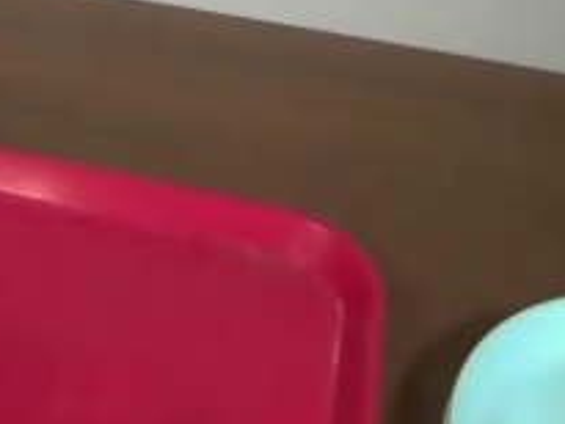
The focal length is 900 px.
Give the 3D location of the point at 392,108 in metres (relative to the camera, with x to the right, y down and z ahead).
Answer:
(0.066, -0.063, 0.541)

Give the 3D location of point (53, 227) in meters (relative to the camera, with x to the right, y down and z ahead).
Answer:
(-0.101, 0.006, 0.395)

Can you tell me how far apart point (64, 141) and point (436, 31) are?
286 millimetres

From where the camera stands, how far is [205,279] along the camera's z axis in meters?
0.38

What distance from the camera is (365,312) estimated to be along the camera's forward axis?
360mm

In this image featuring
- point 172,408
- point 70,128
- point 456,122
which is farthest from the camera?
point 456,122

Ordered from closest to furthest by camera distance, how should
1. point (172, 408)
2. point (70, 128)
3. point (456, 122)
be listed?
point (172, 408) → point (70, 128) → point (456, 122)

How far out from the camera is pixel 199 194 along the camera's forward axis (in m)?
0.40

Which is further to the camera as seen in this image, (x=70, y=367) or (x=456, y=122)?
(x=456, y=122)

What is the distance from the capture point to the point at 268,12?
620 millimetres

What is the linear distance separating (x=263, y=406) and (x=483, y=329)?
11.1cm

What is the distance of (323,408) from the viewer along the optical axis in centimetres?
33.2

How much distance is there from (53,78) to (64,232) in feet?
0.49

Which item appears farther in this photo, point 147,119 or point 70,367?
point 147,119

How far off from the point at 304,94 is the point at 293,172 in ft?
0.29

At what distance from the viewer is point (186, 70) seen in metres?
0.54

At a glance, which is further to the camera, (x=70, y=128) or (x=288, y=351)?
(x=70, y=128)

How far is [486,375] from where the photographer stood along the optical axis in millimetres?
333

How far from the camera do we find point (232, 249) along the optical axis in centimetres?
40.1

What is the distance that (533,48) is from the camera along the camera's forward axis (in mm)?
616

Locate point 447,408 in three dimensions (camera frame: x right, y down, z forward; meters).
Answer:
(0.056, 0.066, 0.314)

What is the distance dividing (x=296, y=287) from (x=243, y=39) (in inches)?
9.88

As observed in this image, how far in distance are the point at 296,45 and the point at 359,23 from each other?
0.175ft
